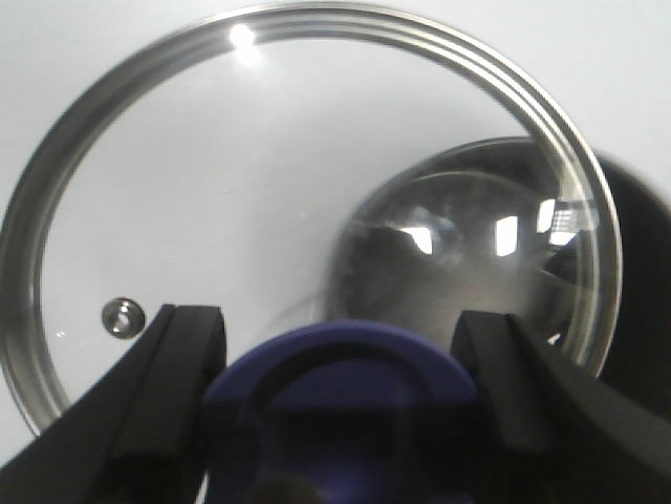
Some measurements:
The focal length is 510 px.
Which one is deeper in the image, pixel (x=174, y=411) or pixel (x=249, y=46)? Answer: pixel (x=249, y=46)
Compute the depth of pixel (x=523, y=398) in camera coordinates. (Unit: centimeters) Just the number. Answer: 8.9
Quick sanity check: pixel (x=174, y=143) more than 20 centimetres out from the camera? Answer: yes
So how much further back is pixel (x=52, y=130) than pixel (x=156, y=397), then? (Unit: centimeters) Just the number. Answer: 17.7
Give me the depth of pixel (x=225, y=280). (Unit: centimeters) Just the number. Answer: 29.9
